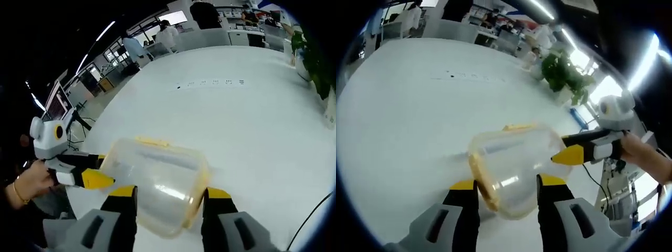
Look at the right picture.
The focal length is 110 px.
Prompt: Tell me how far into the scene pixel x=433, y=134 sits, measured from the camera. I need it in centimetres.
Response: Maybe 16.1 centimetres.

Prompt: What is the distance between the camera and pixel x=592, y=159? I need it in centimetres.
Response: Depth: 12.1 centimetres.

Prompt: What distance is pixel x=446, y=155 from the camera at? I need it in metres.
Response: Roughly 0.151 metres.

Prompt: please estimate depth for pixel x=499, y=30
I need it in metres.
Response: Somewhere near 3.030 metres.

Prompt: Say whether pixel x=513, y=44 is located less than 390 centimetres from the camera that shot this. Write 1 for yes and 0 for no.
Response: 1

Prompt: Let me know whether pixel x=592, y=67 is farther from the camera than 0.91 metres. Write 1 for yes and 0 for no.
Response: 1

